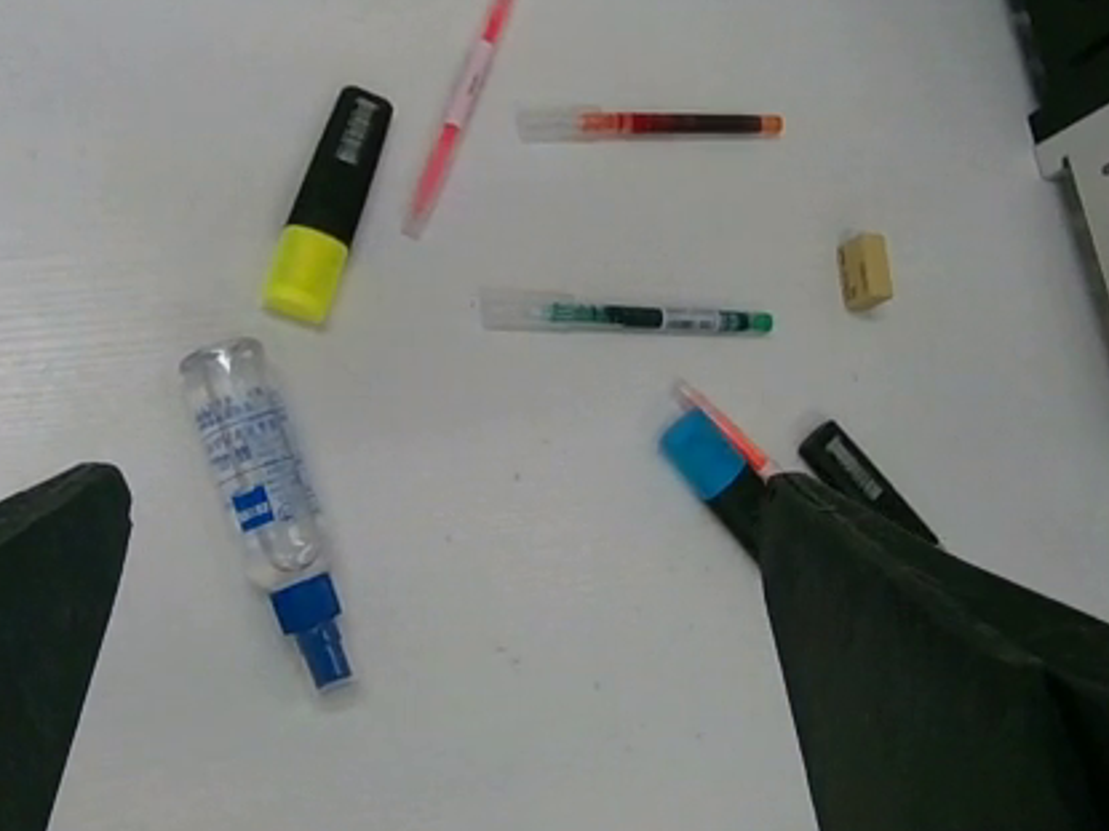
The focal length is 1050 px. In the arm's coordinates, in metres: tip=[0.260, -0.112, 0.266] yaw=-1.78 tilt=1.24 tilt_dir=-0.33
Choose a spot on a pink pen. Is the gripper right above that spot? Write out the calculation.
Pink pen: pixel (477, 65)
Where the gripper would land: (224, 633)
Error right in the picture ≈ 0.090 m
Error up in the picture ≈ 0.252 m
Picture right, in the arm's axes = (cos(yaw), sin(yaw)) = (cos(-1.78), sin(-1.78)) = (-0.208, -0.978)
Picture up, in the arm's axes = (-sin(yaw), cos(yaw)) = (0.978, -0.208)
Move = error right · picture right + error up · picture up = 0.090 · (-0.208, -0.978) + 0.252 · (0.978, -0.208) = (0.228, -0.140) m
Goal = tip + move = (0.260, -0.112) + (0.228, -0.140) = (0.488, -0.252) m
Distance to move = √(0.228² + (-0.140)²) = 0.268 m
Lined up (within 0.02 m)? 0.268 ≥ 0.02, so no
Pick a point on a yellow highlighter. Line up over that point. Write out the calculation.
Yellow highlighter: pixel (305, 273)
Where the gripper would land: (224, 633)
Error right in the picture ≈ 0.018 m
Error up in the picture ≈ 0.136 m
Picture right, in the arm's axes = (cos(yaw), sin(yaw)) = (cos(-1.78), sin(-1.78)) = (-0.208, -0.978)
Picture up, in the arm's axes = (-sin(yaw), cos(yaw)) = (0.978, -0.208)
Move = error right · picture right + error up · picture up = 0.018 · (-0.208, -0.978) + 0.136 · (0.978, -0.208) = (0.129, -0.046) m
Goal = tip + move = (0.260, -0.112) + (0.129, -0.046) = (0.389, -0.158) m
Distance to move = √(0.129² + (-0.046)²) = 0.137 m
Lined up already (within 0.02 m)? 0.137 ≥ 0.02, so no
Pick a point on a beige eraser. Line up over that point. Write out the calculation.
Beige eraser: pixel (864, 257)
Where the gripper would land: (224, 633)
Error right in the picture ≈ 0.281 m
Error up in the picture ≈ 0.181 m
Picture right, in the arm's axes = (cos(yaw), sin(yaw)) = (cos(-1.78), sin(-1.78)) = (-0.208, -0.978)
Picture up, in the arm's axes = (-sin(yaw), cos(yaw)) = (0.978, -0.208)
Move = error right · picture right + error up · picture up = 0.281 · (-0.208, -0.978) + 0.181 · (0.978, -0.208) = (0.119, -0.312) m
Goal = tip + move = (0.260, -0.112) + (0.119, -0.312) = (0.379, -0.424) m
Distance to move = √(0.119² + (-0.312)²) = 0.334 m
Lined up already (within 0.02 m)? 0.334 ≥ 0.02, so no
